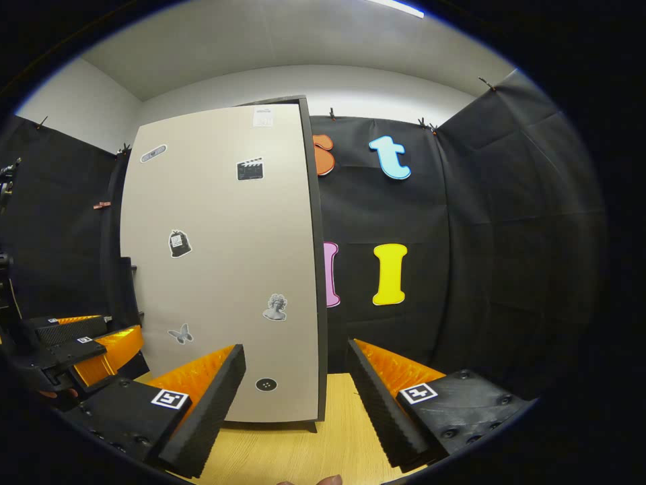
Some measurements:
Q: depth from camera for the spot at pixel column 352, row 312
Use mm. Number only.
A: 762
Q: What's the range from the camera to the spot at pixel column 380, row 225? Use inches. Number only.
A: 30.7
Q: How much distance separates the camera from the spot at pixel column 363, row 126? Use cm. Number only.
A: 80.9
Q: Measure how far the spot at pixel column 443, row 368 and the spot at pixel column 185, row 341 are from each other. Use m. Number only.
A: 0.958
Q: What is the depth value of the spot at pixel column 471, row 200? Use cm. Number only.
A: 66.1
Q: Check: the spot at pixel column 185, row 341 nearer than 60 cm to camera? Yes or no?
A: yes
